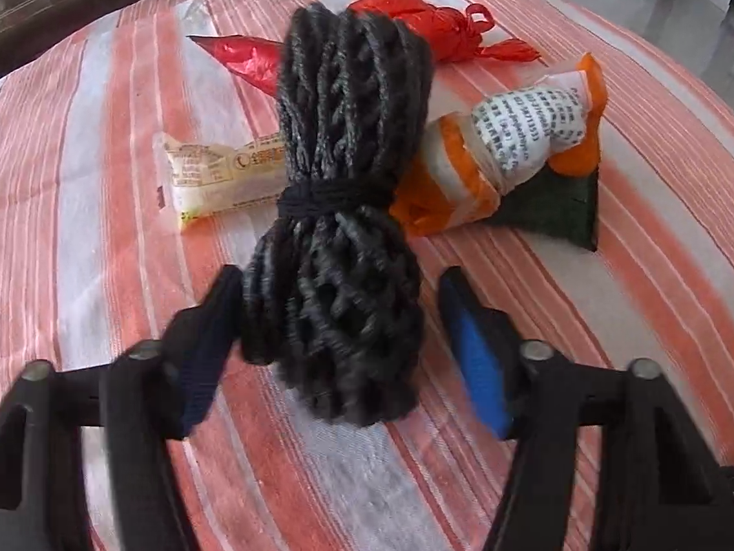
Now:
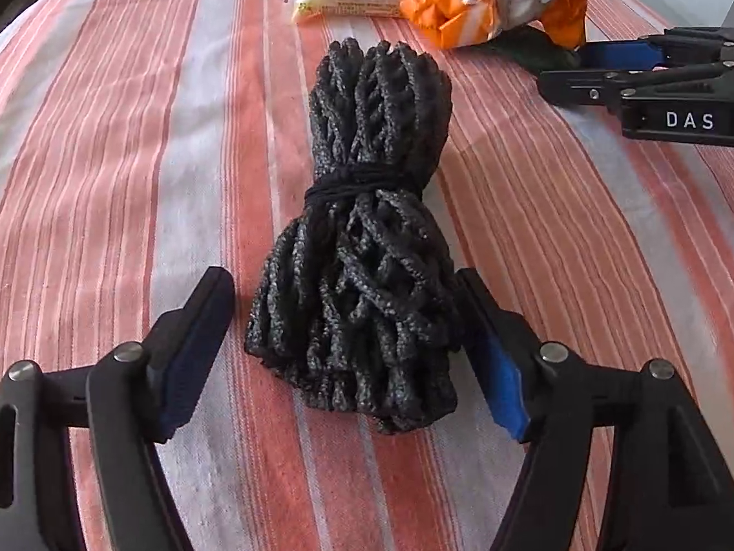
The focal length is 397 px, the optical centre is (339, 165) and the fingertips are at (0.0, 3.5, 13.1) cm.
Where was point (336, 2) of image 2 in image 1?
[231, 203]
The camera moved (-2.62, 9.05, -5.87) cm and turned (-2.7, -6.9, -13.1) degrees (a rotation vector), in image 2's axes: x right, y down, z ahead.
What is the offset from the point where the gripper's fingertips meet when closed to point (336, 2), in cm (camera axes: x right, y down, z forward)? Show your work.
In image 1: (231, 203)
Lens distortion: small
Without the rotation = (231, 203) rotated by (2.7, 6.9, 13.1) degrees = (277, 164)
Shift in y = 164 - 2 = 162 px
Pixels from centre = 164 - 165 = -1 px
Depth = (focal length · move down - pixels from centre · move ahead) / shift = (397 · 9.05 - (-1) · (-5.87)) / 162 = (3592.85 - 5.87) / 162 = 3586.98 / 162 = 22.1 cm
Right of the camera ≈ -0.1 cm
Down from the camera ≈ -9.7 cm
Offset = (right, down, depth) - fingertips = (-0.1, -9.7, 22.1) - (0.0, 3.5, 13.1) = (-0.1, -13.2, 9.0) cm
If I closed now, would that point be between the fingertips? no
